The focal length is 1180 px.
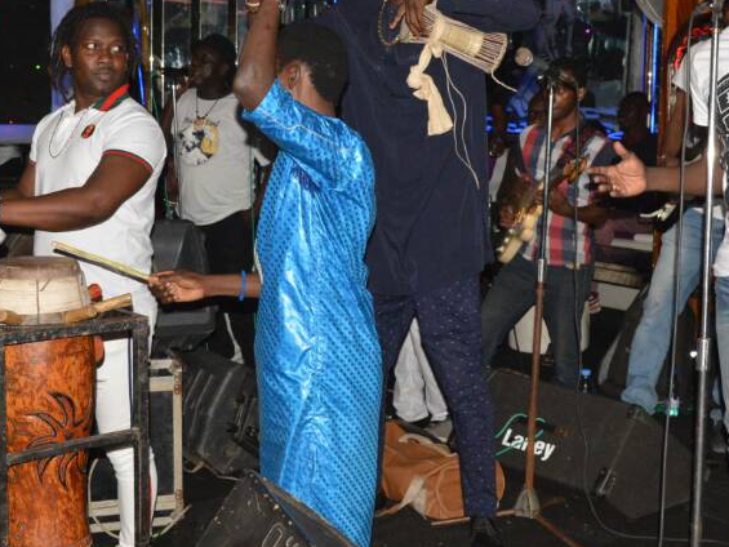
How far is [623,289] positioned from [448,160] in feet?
18.6

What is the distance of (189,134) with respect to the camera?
7.12 m

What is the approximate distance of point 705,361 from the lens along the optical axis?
2879 millimetres

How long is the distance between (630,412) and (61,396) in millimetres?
2834

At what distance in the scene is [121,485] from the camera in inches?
156

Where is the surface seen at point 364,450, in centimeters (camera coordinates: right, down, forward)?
(0, 49, 331)

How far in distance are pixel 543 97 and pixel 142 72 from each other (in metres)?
4.30

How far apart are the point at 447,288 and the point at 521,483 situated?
61.9 inches

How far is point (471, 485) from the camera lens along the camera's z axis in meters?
4.72

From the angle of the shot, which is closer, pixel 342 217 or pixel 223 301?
pixel 342 217

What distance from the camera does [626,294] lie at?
974 centimetres

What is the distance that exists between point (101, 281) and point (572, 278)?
3281 millimetres

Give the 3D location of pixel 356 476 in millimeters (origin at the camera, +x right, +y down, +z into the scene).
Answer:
(-21, 560, 3286)

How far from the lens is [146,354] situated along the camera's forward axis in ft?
10.9

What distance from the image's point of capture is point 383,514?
5114mm

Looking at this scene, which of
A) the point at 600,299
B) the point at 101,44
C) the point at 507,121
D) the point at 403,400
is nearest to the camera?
the point at 101,44

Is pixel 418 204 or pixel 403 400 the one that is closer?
pixel 418 204

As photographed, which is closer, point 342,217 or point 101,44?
point 342,217

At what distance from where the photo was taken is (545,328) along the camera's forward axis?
25.3ft

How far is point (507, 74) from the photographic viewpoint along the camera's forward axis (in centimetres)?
1401

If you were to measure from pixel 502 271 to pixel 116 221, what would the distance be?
3.01m

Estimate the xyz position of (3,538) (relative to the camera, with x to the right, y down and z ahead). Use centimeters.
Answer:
(-94, 69, 310)

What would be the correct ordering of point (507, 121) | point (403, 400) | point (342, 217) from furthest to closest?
point (507, 121) > point (403, 400) > point (342, 217)
